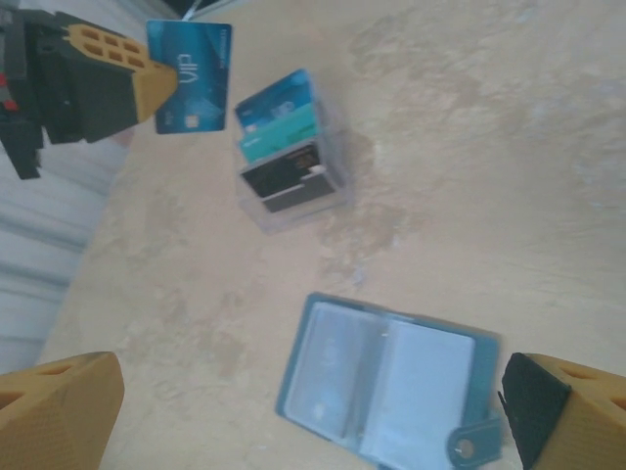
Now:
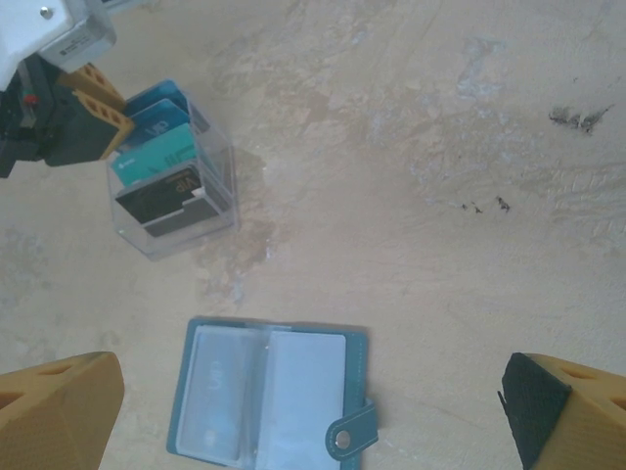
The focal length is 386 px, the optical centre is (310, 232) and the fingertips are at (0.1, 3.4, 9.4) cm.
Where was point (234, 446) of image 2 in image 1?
[341, 425]
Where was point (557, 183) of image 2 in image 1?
out of view
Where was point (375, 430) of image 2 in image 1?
[498, 447]
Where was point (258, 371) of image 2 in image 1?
[374, 357]
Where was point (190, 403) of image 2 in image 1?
[302, 374]
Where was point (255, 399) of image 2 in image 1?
[368, 384]
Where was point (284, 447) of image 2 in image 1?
[393, 438]
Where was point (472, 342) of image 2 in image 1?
out of view
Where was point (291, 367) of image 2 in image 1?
[409, 360]
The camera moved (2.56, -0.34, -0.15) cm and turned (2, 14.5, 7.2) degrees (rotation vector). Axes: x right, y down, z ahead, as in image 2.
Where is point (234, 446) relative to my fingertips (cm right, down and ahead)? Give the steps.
In image 1: (341, 425)
Lens distortion: small
With the camera's turn undone = (341, 425) rotated by (-2, -14.5, -7.2) degrees = (268, 444)
Disparity in x = 268 − 234 = 34 px
Pixels from centre = 268 − 310 = -42 px
Depth = (focal length × move right − pixels from centre × move ahead) / disparity = (386 × 2.56 − (-42) × (-0.15)) / 34 = (988.16 − 6.3) / 34 = 981.86 / 34 = 28.9 cm
Right of the camera ≈ -5.8 cm
Down from the camera ≈ 16.2 cm
Offset = (right, down, depth) − fingertips = (-5.8, 16.2, 28.9) − (0.1, 3.4, 9.4) = (-5.9, 12.8, 19.5) cm
Would the fingertips close on that exact spot? no
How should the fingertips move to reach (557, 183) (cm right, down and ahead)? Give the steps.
In image 1: out of view, so can't triangulate
Depth by eye ≈ 25.1 cm
Right of the camera = (x − centre x) × depth / focal length = (557 − 310) × 25.1 / 386 = 16.1 cm
Down from the camera = (y − centre y) × depth / focal length = (183 − 232) × 25.1 / 386 = -3.2 cm
Offset = (right, down, depth) − fingertips = (16.1, -3.2, 25.1) − (0.1, 3.4, 9.4) = (16.0, -6.6, 15.7) cm
Would the fingertips close on that exact spot? no
